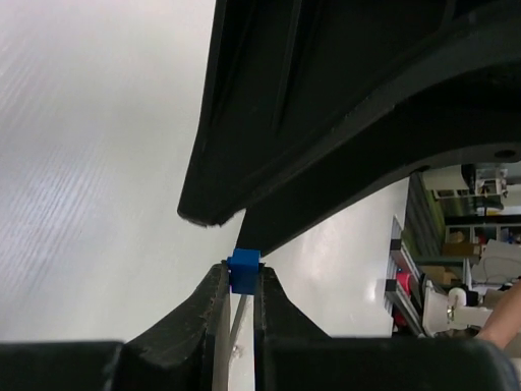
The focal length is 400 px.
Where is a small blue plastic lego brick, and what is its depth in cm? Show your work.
Location: (243, 264)
Edge pixels: (240, 293), (244, 250)
Apparent size = sqrt((244 - 240)^2 + (293 - 250)^2) = 43 px
Physical size: about 1.6 cm
Depth = focal length * physical size / apparent size = 400 * 1.6 / 43 = 14.9 cm
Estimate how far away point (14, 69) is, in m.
0.252
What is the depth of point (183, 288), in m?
0.375
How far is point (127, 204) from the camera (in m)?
0.324
